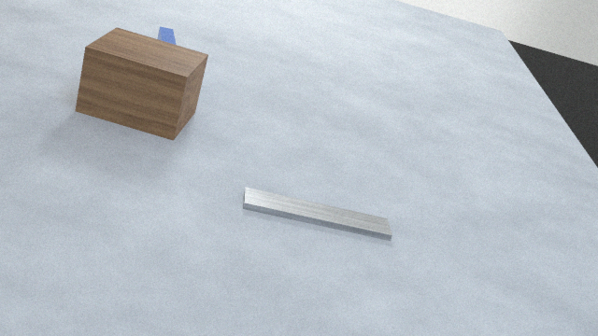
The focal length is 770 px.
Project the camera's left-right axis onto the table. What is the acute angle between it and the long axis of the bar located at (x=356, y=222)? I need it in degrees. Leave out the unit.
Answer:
2
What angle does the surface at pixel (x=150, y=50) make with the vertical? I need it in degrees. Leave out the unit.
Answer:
90
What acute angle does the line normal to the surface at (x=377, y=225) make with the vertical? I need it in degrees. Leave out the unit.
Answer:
0
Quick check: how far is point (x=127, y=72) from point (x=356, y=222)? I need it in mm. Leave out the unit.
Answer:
168
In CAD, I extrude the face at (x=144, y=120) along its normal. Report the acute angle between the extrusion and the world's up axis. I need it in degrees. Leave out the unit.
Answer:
90
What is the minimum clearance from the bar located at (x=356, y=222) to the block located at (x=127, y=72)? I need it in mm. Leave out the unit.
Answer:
69
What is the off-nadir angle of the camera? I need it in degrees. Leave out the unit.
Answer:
67
